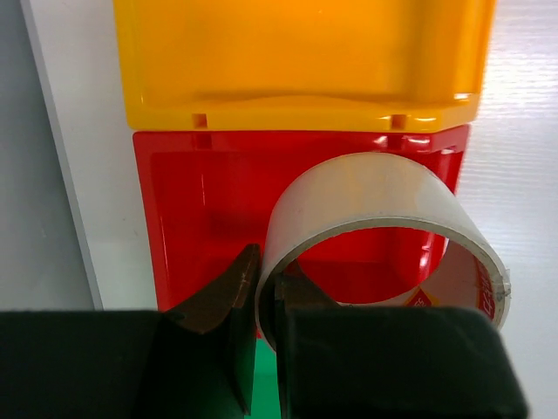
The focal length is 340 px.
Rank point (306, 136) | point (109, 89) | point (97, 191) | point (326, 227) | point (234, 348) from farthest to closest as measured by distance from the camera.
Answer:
point (97, 191) > point (109, 89) > point (306, 136) > point (326, 227) > point (234, 348)

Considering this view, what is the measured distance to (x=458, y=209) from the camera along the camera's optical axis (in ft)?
0.384

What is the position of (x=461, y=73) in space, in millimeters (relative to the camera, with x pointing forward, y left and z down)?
(169, -91, -70)

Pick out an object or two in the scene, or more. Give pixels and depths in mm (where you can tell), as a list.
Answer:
- yellow-orange bin (296, 61): 212 mm
- grey tape ring (375, 188)
- red bin (200, 192): 244 mm

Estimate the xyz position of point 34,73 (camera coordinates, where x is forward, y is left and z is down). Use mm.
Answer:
(302, 221, -126)

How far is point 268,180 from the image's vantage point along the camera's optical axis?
0.801 ft

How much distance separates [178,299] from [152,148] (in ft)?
0.299

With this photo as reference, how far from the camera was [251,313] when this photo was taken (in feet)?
0.350

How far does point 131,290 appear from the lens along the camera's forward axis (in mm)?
295

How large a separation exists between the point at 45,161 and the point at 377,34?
1.051 feet

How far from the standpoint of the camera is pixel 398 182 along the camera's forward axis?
116 mm

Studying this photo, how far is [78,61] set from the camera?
0.740ft

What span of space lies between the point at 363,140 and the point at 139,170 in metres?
0.108

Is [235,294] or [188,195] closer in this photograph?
[235,294]

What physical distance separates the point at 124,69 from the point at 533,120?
24.3 centimetres

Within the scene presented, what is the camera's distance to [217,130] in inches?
6.10

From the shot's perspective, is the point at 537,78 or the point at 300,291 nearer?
the point at 300,291

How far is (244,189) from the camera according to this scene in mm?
248
